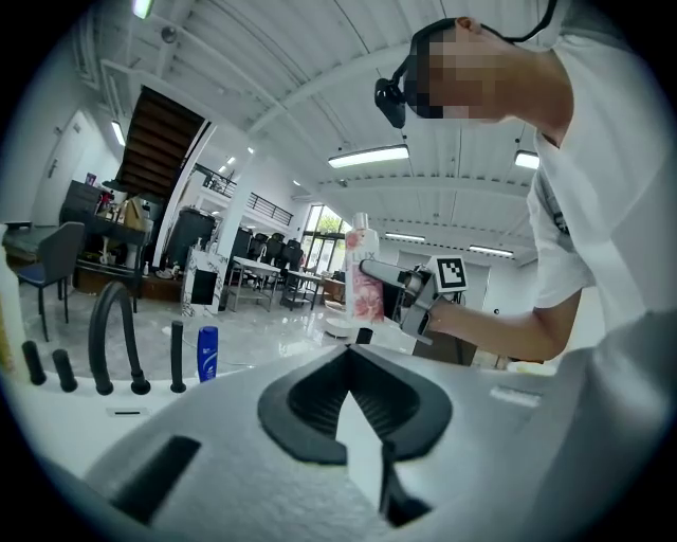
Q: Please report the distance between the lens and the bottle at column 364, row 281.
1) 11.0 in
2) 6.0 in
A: 1)
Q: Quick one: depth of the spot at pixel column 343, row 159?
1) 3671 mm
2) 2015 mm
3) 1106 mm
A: 2)
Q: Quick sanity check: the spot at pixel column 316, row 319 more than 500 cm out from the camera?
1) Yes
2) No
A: 2)
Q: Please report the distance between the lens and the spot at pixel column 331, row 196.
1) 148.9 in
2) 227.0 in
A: 1)
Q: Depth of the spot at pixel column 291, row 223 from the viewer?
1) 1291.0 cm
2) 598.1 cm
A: 2)
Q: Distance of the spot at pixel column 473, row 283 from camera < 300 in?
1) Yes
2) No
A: 1)
